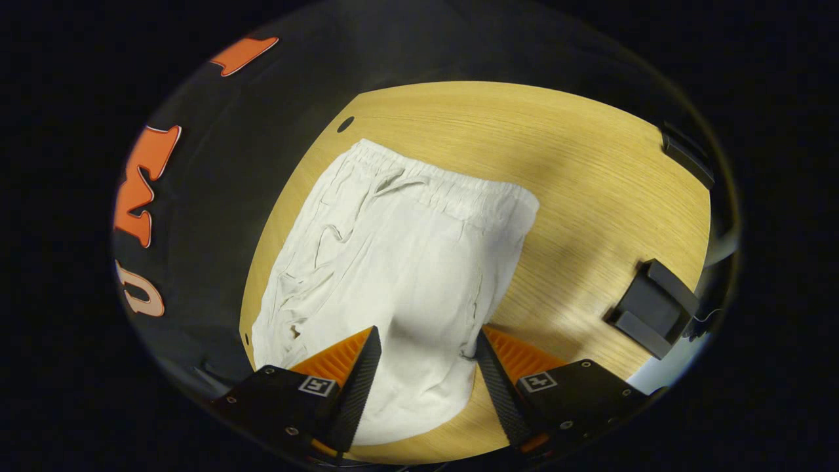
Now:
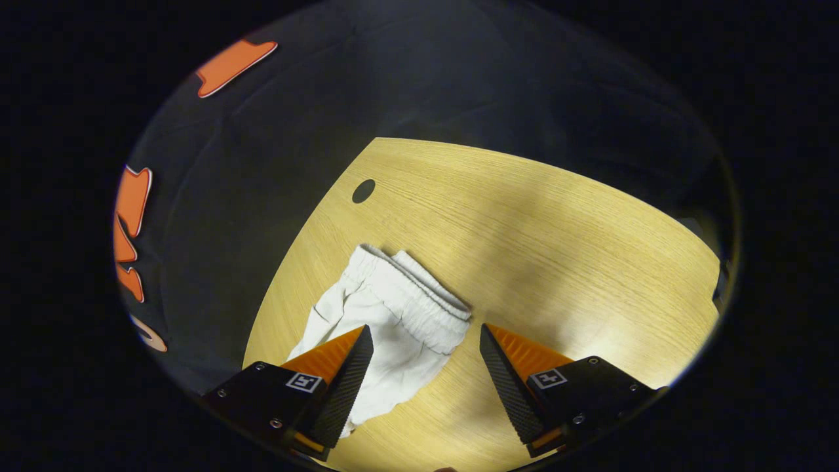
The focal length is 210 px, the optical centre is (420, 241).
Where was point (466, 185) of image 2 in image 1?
[412, 102]
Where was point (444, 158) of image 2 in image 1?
[402, 94]
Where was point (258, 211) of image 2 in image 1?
[264, 151]
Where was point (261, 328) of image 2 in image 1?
[259, 256]
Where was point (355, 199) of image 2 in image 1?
[340, 132]
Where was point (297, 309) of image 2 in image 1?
[289, 217]
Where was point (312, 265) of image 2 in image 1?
[304, 182]
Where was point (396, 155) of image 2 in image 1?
[371, 100]
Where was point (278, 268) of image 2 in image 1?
[277, 201]
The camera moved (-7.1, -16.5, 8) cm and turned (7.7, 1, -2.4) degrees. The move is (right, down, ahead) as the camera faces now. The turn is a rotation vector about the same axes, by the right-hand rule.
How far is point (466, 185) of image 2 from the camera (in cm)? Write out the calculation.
Same point in image 1: (412, 102)
Lens distortion: too large to triangulate
Estimated depth ≈ 26.9 cm
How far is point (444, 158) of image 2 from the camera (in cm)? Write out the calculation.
Same point in image 1: (402, 94)
Lens distortion: too large to triangulate
Estimated depth ≈ 32.1 cm
